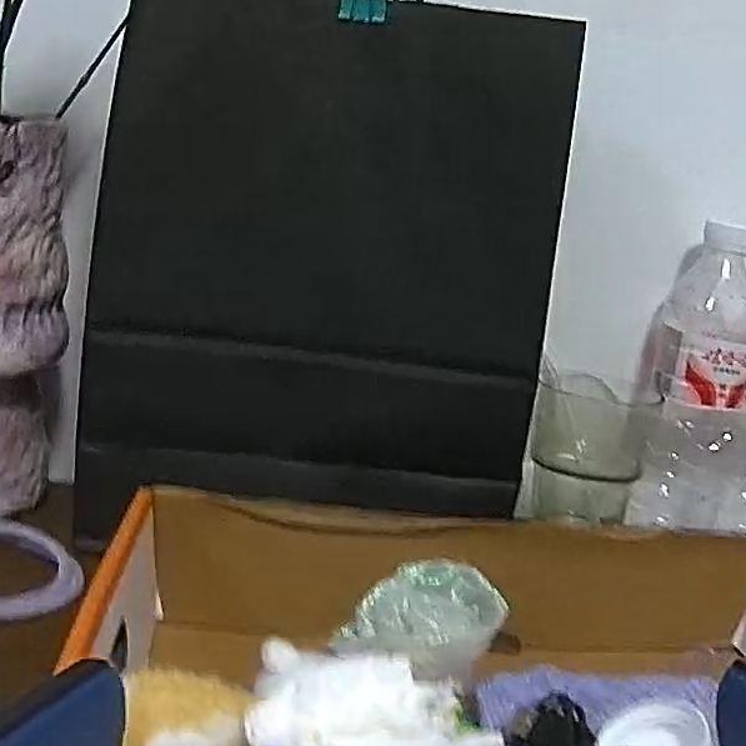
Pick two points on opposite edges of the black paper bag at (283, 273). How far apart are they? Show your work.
Physical size ≈ 24.4 cm
Edges: (93, 250), (547, 305)
Size in the image = √((547 − 93)² + (305 − 250)²) = 457 px
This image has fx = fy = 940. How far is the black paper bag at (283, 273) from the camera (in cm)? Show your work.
Distance from the camera = focal length × physical size / size in the image = 940 × 24.4 / 457 = 50.2 cm
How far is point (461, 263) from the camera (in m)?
0.491
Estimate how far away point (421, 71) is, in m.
0.469
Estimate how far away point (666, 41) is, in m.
0.571
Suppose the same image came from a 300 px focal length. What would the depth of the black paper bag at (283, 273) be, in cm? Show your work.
Distance from the camera = focal length × physical size / size in the image = 300 × 24.4 / 457 = 16.0 cm
